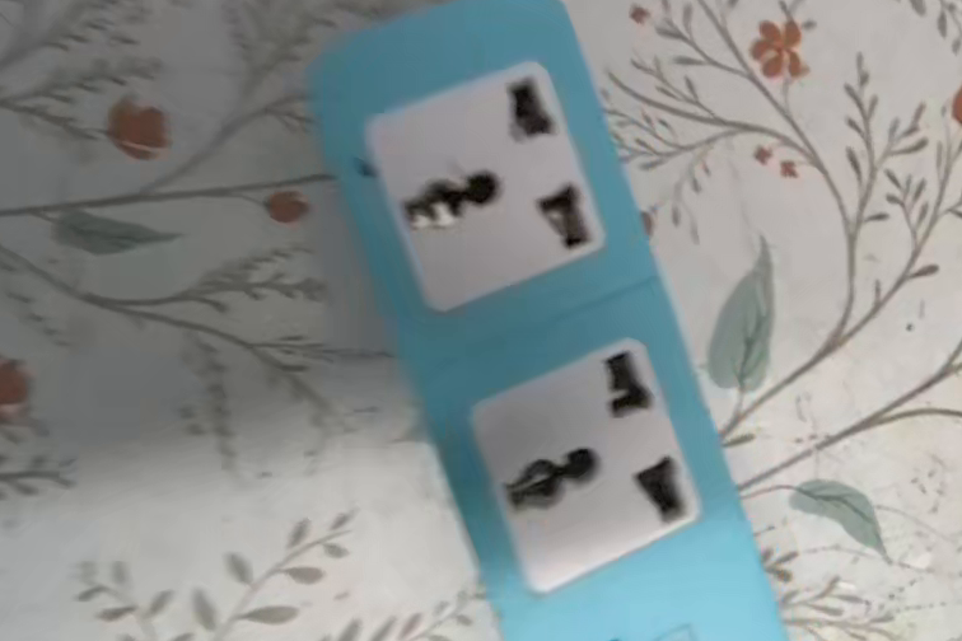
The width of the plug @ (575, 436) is 3 cm.
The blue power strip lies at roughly 15 cm from the camera.
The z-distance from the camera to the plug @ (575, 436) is 15 cm.
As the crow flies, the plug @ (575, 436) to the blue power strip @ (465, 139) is 5 cm.
